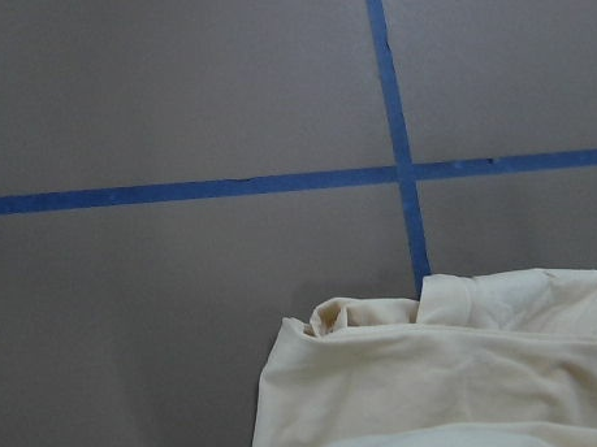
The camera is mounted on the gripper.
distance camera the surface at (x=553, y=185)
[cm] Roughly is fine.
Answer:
36
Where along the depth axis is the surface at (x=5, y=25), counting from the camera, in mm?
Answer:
344
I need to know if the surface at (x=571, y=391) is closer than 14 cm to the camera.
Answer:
nope
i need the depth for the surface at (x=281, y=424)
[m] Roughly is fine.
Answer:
0.31
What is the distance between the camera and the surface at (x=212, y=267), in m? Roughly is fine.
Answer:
0.33
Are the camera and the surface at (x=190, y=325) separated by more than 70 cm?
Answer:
nope
